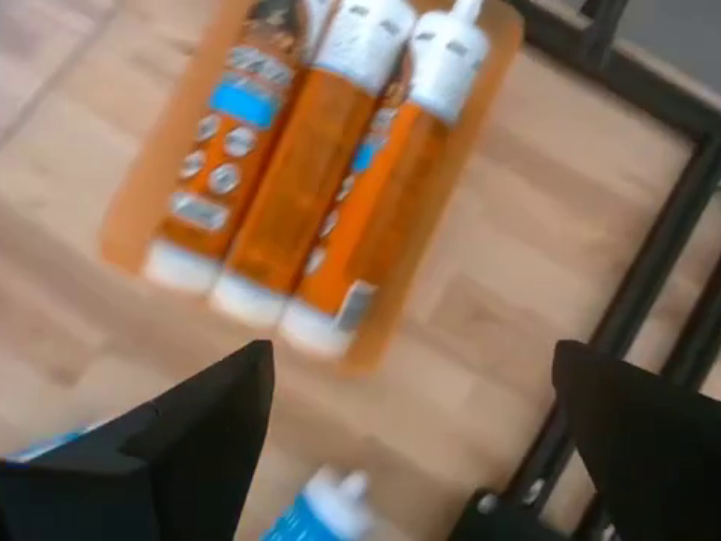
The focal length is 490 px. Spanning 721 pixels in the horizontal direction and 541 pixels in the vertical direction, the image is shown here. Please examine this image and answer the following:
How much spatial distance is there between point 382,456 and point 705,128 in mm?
335

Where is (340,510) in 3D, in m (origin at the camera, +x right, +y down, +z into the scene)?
(-0.013, 0.150, 0.302)

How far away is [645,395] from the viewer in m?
0.07

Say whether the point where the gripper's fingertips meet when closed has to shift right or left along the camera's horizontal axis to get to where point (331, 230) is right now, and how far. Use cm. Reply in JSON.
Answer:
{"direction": "left", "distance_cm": 3.0}

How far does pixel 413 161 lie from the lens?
0.29 meters

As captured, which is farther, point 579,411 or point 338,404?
point 338,404

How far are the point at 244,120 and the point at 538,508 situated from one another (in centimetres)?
30.9

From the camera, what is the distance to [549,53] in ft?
1.22

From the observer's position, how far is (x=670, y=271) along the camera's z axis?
0.34 meters

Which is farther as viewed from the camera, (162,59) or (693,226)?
(162,59)

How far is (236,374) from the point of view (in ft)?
0.28

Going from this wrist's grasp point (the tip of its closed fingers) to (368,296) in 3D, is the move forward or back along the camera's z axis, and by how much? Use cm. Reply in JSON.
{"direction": "forward", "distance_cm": 18.5}

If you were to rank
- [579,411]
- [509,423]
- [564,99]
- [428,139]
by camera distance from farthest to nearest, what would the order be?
[564,99], [509,423], [428,139], [579,411]

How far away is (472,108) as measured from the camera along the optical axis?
299mm

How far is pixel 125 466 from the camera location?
0.183 feet

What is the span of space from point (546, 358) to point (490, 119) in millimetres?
182

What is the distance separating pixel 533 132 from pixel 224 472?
13.92 inches

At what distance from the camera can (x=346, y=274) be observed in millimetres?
291

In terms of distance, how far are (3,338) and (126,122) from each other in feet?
0.59

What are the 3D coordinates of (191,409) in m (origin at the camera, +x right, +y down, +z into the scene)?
(-0.025, 0.021, 0.072)

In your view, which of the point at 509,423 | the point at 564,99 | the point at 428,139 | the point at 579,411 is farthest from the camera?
the point at 564,99

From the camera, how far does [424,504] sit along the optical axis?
0.33 meters

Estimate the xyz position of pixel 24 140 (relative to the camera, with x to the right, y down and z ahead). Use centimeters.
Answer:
(-25.0, -9.7, 36.4)

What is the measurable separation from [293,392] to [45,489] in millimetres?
307

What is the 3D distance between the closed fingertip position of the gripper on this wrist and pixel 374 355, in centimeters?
22.5

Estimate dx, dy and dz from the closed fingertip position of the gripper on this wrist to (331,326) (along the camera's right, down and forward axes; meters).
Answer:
(-0.030, 0.015, 0.185)

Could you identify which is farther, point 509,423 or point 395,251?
point 509,423
